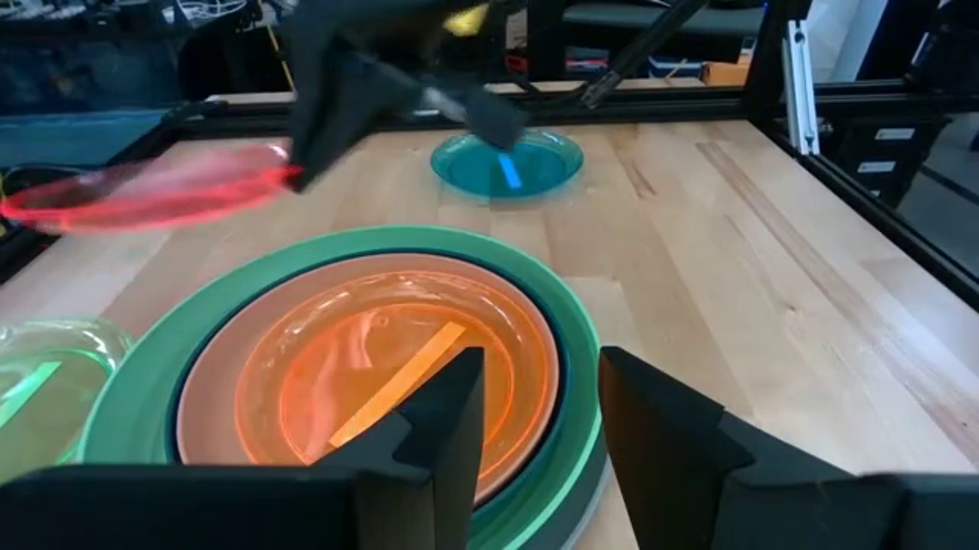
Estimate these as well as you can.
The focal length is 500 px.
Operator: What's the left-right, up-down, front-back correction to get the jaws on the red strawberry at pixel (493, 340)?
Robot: There isn't a red strawberry in this view.
